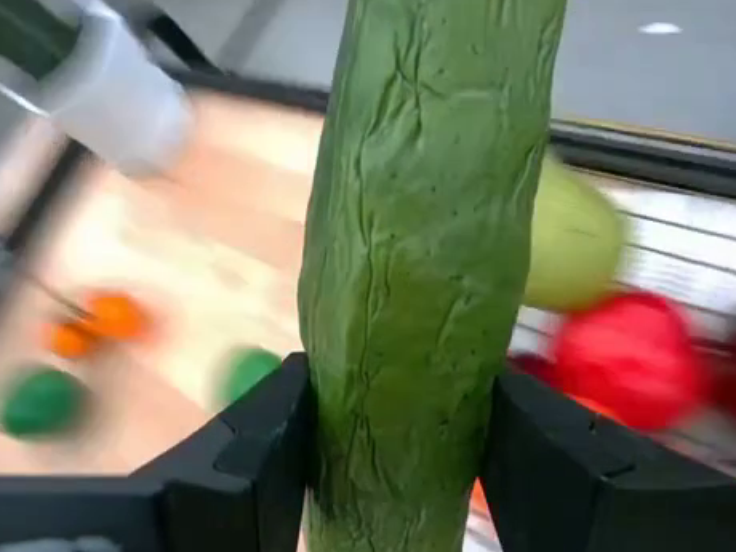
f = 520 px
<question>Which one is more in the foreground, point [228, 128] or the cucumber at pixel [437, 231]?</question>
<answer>the cucumber at pixel [437, 231]</answer>
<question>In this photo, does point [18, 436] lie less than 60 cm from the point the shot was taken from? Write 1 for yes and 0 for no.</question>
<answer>1</answer>
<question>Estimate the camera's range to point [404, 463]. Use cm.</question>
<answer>8.6 cm</answer>
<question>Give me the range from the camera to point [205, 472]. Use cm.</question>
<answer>5.7 cm</answer>
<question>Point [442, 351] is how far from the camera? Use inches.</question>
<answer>3.2 in</answer>
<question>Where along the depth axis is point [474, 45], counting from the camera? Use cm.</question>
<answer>7.3 cm</answer>
